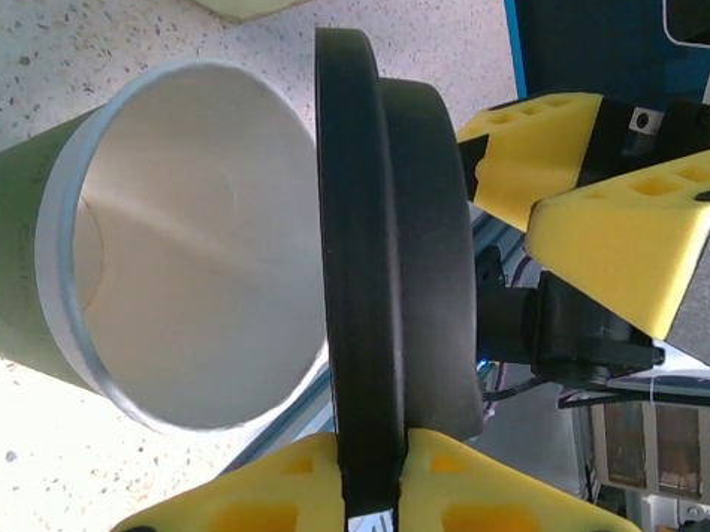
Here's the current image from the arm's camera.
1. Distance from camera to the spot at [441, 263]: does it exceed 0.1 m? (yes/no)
no
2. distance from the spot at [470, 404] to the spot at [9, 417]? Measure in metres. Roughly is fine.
0.18 m or so.
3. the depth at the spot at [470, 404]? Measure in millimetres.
Close to 88 mm.
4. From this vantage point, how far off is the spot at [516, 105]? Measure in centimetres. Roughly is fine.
The spot at [516, 105] sits about 21 cm away.
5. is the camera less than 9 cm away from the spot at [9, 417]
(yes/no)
no
